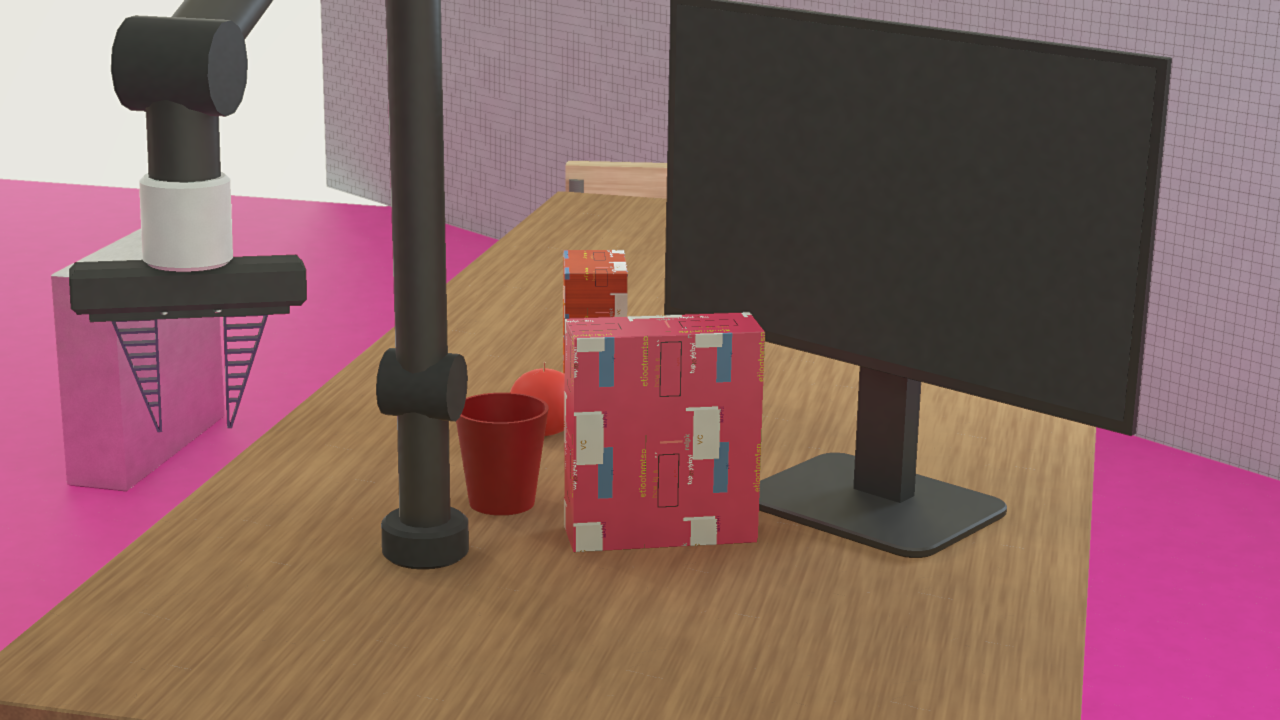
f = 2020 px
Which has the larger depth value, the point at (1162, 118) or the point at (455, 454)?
the point at (455, 454)
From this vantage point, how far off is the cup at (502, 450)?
approx. 1.90 metres
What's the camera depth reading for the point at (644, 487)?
approx. 1.84 metres
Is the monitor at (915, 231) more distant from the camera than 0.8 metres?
yes
